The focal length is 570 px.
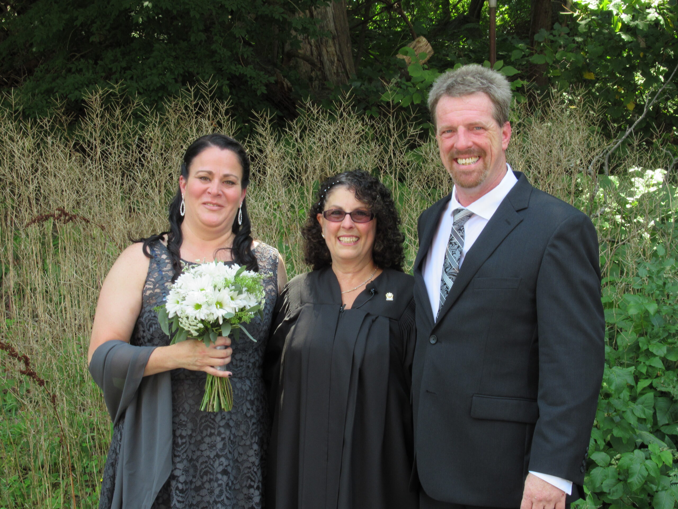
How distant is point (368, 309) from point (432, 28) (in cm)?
1101

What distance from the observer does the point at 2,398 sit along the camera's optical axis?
13.7 feet

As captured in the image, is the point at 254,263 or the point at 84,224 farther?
the point at 84,224

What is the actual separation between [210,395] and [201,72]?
5.92m

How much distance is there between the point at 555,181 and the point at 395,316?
332 cm

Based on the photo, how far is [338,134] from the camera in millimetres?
6102

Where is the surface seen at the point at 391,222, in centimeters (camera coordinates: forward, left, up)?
(266, -24, 15)

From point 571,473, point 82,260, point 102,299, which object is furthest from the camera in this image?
point 82,260

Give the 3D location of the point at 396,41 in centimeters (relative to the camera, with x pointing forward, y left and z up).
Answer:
(1137, -115, 426)

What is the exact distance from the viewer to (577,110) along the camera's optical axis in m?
6.58

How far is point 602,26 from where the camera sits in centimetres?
716

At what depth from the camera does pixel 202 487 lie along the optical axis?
2.30m

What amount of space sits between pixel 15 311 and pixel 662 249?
491 centimetres

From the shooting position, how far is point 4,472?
3684mm

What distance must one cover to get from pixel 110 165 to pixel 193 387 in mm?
4351

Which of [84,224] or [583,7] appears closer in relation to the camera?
[84,224]

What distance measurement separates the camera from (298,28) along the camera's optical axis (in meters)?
7.58

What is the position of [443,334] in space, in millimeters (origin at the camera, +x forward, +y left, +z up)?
(2041, -377, -287)

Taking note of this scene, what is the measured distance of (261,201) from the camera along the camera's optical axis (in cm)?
552

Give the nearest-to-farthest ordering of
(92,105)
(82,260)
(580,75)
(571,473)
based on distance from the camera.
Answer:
1. (571,473)
2. (82,260)
3. (92,105)
4. (580,75)

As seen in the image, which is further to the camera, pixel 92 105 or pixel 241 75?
pixel 241 75

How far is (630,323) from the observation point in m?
3.46

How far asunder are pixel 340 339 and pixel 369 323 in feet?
0.47
